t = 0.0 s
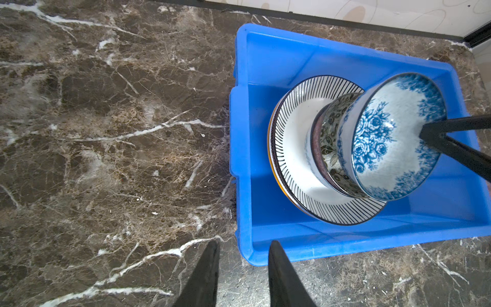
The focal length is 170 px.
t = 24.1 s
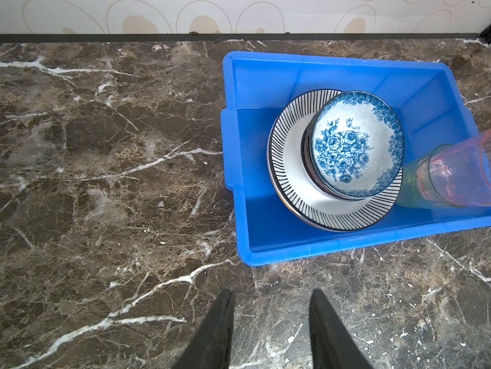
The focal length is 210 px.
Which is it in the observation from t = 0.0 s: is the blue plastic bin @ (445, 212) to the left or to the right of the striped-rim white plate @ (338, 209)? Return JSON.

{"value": "right"}

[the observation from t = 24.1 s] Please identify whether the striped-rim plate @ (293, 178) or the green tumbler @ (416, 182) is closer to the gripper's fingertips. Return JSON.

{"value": "striped-rim plate"}

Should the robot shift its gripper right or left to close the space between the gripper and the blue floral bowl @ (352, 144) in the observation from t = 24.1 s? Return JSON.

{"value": "right"}

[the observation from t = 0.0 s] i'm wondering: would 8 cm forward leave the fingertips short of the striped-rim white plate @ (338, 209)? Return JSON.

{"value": true}

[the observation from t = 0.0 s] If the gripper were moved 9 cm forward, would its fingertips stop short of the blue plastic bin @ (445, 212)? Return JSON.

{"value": true}

